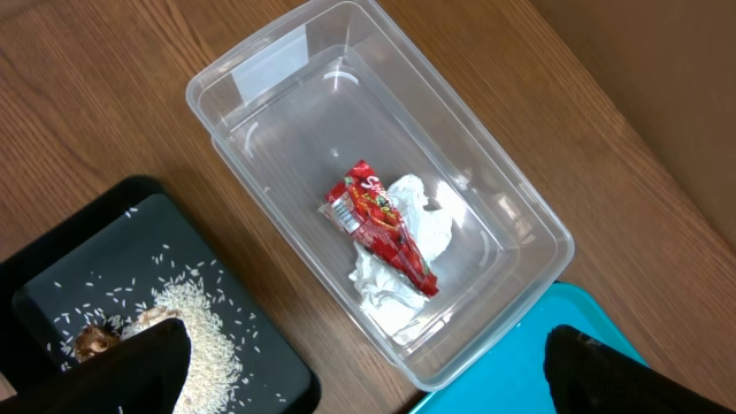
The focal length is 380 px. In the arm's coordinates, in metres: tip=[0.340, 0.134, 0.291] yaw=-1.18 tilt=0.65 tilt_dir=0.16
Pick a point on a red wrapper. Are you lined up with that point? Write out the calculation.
Red wrapper: pixel (361, 211)
Where the gripper would land if it went straight down: (318, 290)
Offset right in the image ~ 0.033 m
Offset up in the image ~ 0.073 m
Image right, in the arm's axes = (cos(yaw), sin(yaw)) = (cos(-1.18), sin(-1.18)) = (0.381, -0.925)
Image up, in the arm's axes = (-sin(yaw), cos(yaw)) = (0.925, 0.381)
Move = offset right * image right + offset up * image up = 0.033 * (0.381, -0.925) + 0.073 * (0.925, 0.381) = (0.080, -0.003) m
New position = tip + move = (0.340, 0.134) + (0.080, -0.003) = (0.420, 0.131) m
Length of the move = sqrt(0.080**2 + (-0.003)**2) = 0.080 m
Lined up (within 0.02 m)? 0.080 >= 0.02, so no
